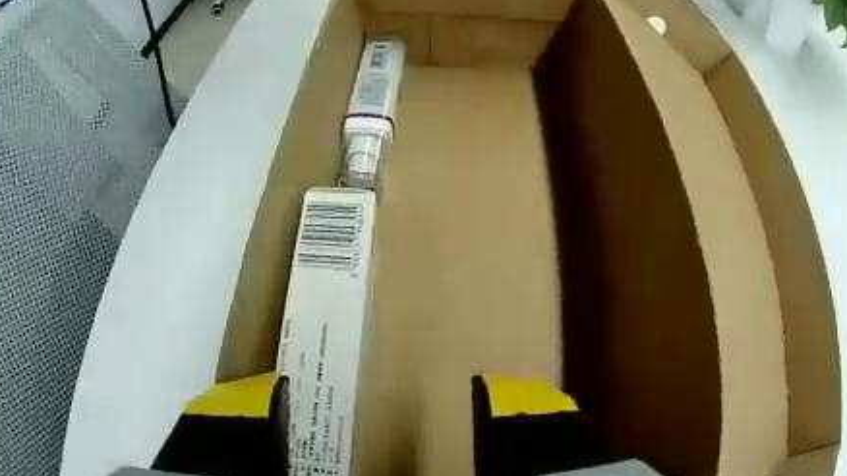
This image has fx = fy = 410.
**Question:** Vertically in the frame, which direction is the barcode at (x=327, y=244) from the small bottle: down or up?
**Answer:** Down

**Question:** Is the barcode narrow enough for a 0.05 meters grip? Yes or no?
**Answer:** Yes

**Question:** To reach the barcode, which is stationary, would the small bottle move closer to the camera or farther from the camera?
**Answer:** Closer

